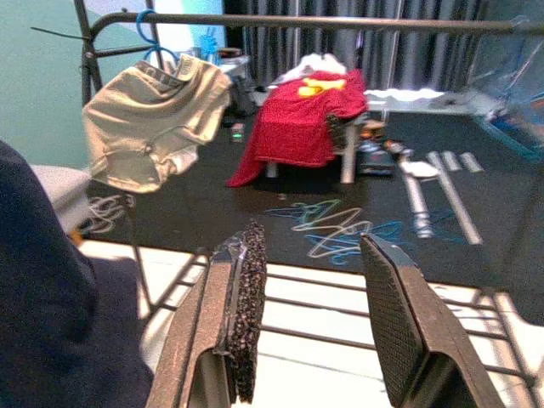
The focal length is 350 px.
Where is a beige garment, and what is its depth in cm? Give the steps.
Location: (154, 118)
Edge pixels: (93, 179), (210, 63)
Span in pixels = √((210 - 93)² + (179 - 63)²) = 165 px
True span ≈ 31.9 cm
Distance = focal length · true span / span in pixels = 350 · 31.9 / 165 = 67.7 cm
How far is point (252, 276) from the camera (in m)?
0.085
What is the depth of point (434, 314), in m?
0.074
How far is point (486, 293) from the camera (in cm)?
104.7
